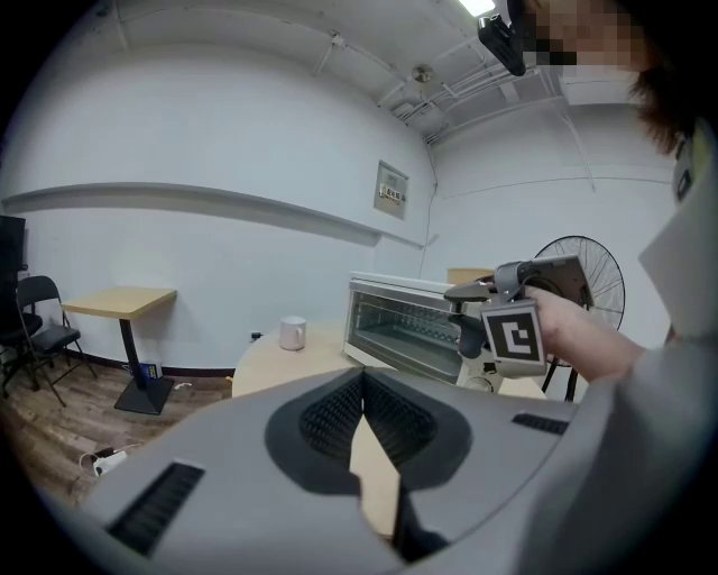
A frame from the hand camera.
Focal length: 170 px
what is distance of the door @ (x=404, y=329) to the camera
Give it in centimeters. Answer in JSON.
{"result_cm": 61.8}
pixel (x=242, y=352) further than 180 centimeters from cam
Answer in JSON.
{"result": false}
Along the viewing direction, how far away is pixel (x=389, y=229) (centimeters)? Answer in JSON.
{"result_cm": 167.7}
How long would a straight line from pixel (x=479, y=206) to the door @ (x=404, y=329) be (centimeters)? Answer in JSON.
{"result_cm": 174.7}
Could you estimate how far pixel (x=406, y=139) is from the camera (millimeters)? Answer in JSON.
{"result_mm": 1652}
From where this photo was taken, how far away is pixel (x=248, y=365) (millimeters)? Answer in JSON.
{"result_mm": 367}
